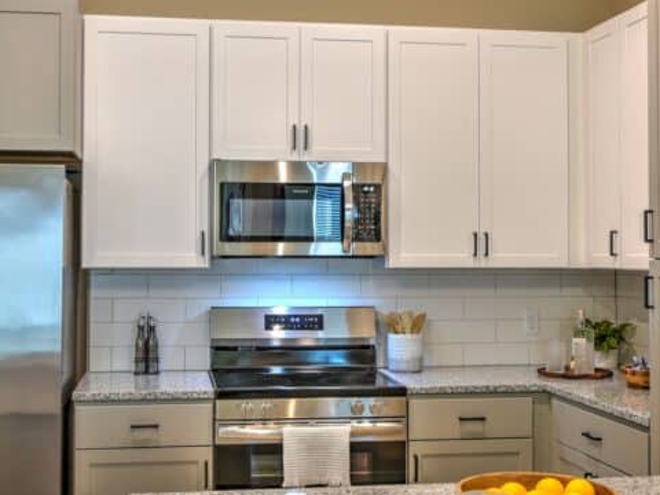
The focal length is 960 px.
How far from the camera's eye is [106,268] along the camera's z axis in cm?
381

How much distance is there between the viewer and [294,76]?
379cm

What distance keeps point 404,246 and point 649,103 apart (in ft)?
4.30

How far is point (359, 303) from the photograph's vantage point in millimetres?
4160

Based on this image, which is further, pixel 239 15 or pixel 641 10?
pixel 239 15

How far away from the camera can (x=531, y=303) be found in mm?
4316

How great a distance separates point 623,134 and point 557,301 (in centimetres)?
98

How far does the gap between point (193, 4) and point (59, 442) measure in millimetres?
1921

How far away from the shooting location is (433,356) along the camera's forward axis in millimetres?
4222

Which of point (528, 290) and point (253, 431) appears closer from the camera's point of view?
point (253, 431)

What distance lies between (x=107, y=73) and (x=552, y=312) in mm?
2190

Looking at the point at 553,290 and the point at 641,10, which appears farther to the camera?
the point at 553,290

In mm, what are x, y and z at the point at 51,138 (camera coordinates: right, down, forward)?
(-1024, -402, 3501)

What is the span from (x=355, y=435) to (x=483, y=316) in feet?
3.36

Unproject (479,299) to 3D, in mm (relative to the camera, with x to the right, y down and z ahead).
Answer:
(658, 227, 4267)

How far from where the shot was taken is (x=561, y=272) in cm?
434

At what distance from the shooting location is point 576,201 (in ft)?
13.1

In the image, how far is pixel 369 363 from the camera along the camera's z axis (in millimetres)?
4113

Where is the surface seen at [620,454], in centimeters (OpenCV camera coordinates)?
(92, 66, 308)

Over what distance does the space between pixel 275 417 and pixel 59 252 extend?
3.17ft

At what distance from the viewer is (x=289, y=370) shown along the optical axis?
4004 mm
